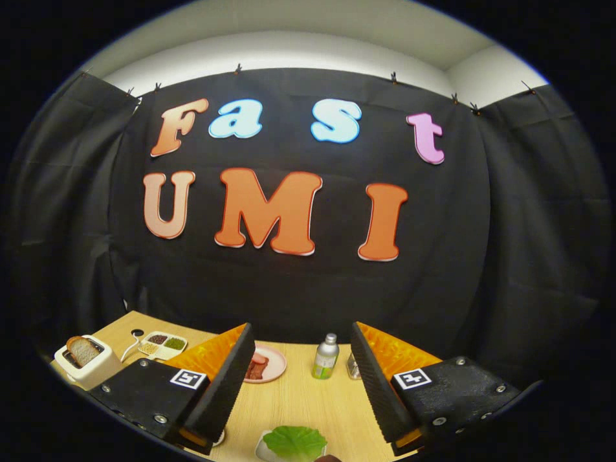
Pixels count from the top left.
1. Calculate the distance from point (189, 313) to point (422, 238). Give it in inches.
about 40.8 inches
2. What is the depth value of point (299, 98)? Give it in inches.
about 27.4 inches
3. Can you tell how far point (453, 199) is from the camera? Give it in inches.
about 27.4 inches
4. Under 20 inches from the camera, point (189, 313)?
no
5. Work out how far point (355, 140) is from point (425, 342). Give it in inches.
about 38.7 inches
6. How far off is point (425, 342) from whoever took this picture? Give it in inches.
about 27.3 inches
